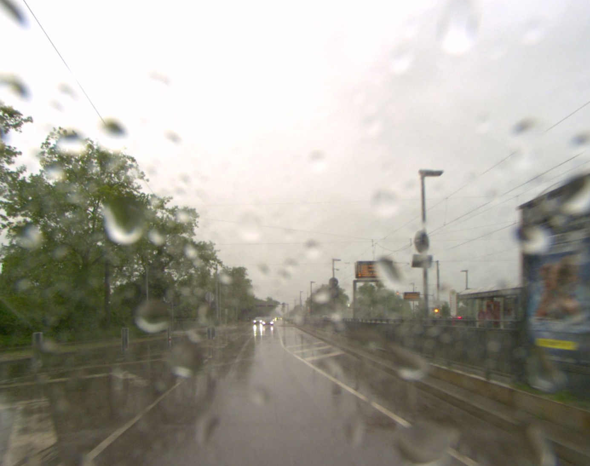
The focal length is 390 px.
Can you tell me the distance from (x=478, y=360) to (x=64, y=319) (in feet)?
86.1

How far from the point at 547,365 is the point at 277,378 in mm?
6217

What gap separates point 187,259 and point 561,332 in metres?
38.6

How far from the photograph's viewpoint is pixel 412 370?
30.5 feet

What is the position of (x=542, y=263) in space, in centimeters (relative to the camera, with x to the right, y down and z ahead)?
(317, 43, 534)

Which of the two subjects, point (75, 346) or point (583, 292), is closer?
point (583, 292)

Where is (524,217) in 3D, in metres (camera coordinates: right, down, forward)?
(3.07, -0.15, 5.71)

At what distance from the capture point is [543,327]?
5.21 m

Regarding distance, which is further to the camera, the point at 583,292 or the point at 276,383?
the point at 276,383

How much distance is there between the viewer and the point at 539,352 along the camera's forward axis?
5156 millimetres

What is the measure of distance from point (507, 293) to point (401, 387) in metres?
18.3

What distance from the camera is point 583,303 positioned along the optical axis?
4603 millimetres

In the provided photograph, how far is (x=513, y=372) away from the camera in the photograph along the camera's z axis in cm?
567

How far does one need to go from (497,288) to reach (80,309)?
28.7m

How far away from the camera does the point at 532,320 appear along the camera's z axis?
5.38 meters

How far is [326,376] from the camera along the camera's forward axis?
10.1 metres

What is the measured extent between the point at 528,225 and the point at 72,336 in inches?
1097

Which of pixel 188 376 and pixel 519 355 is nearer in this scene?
pixel 519 355

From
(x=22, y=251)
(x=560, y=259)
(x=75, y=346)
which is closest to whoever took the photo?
(x=560, y=259)

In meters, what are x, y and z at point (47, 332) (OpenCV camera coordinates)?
(-16.32, 6.30, 23.40)

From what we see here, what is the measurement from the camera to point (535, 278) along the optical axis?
17.9ft

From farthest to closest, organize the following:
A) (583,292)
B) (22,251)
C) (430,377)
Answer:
(22,251), (430,377), (583,292)

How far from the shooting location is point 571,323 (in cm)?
474
